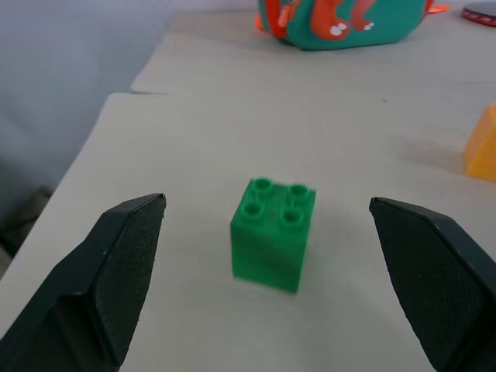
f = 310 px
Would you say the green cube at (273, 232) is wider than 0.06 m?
Nope
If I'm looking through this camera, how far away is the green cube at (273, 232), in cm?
12.6
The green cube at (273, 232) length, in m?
0.047
